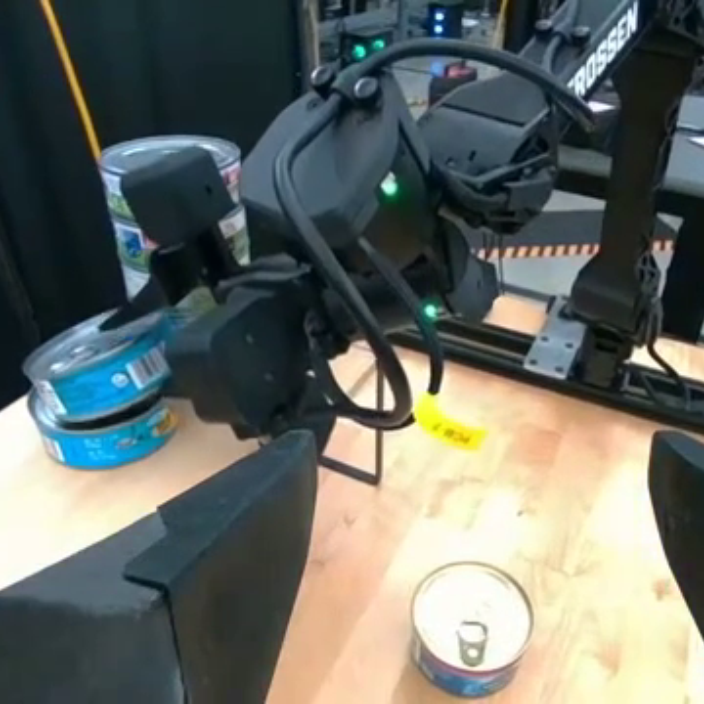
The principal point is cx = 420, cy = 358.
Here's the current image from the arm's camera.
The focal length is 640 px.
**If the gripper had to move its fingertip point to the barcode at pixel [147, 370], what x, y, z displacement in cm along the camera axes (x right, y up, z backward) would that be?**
[-17.1, 1.2, -26.4]

